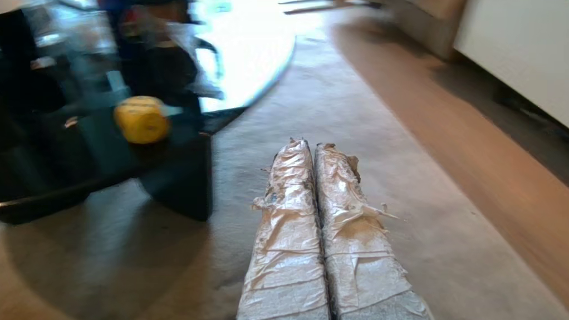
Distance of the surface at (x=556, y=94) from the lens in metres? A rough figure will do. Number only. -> 1.10
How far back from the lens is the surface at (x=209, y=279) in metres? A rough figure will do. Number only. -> 0.83
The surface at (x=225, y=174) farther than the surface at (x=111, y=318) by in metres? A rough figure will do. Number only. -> 0.33
